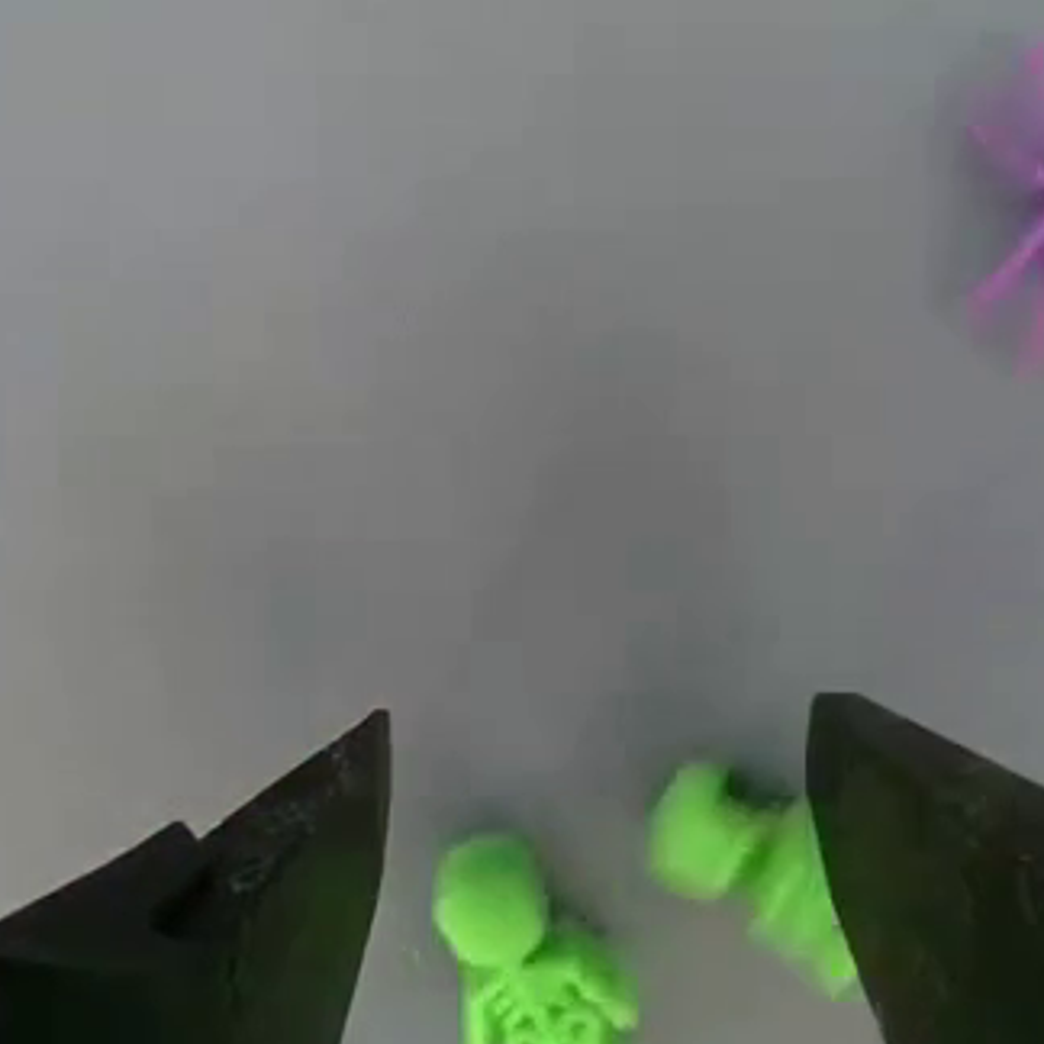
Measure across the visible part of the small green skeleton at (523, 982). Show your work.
Actual span ~ 1.9 cm
Opposite edges: (461, 996), (619, 963)
Span in pixels = sqrt((619 - 461)**2 + (996 - 963)**2) = 161 px
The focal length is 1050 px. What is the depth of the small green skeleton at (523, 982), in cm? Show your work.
Depth = focal length * actual span / span in pixels = 1050 * 1.9 / 161 = 12.4 cm
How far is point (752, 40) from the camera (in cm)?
10.7
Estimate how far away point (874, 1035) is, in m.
0.131
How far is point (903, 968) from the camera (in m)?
0.085
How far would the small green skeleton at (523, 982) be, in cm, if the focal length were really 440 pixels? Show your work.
Depth = focal length * actual span / span in pixels = 440 * 1.9 / 161 = 5.2 cm
